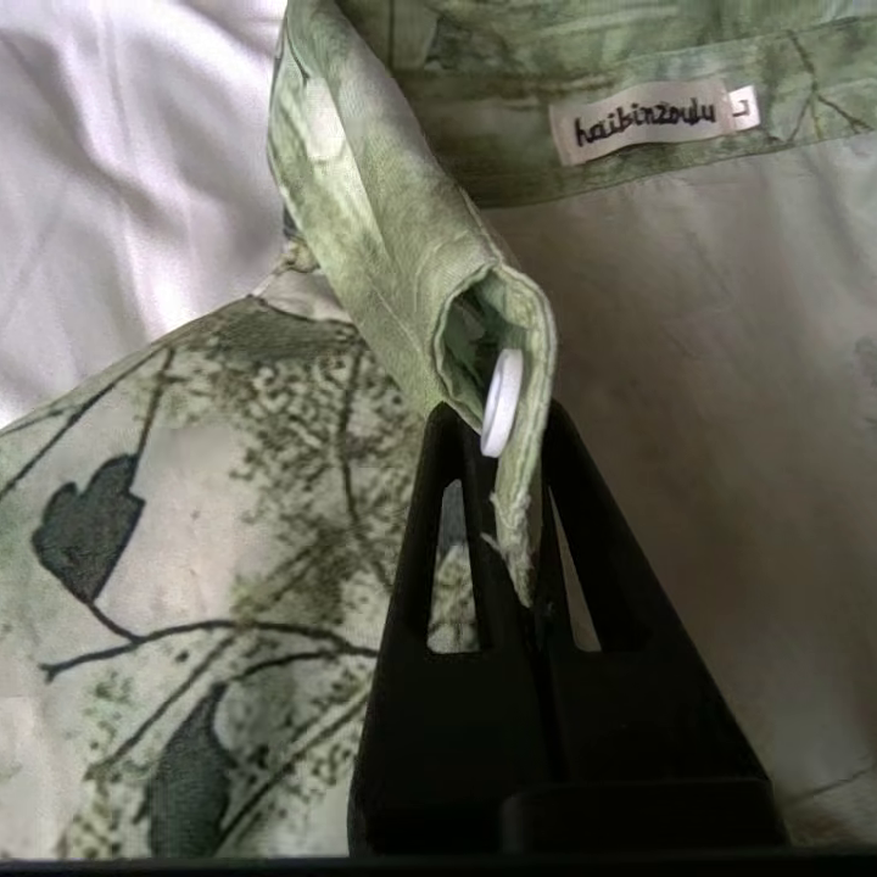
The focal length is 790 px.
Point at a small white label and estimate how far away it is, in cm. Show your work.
Location: (654, 118)
Edge pixels: (648, 83), (660, 143)
Span in pixels = √((660 − 648)² + (143 − 83)²) = 61 px
True span ≈ 1.6 cm
Depth = focal length × true span / span in pixels = 790 × 1.6 / 61 = 20.7 cm
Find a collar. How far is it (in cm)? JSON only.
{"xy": [389, 230], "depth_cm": 13.3}
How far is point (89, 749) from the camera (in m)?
0.117
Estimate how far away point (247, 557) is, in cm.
13.0
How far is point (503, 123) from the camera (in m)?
0.193
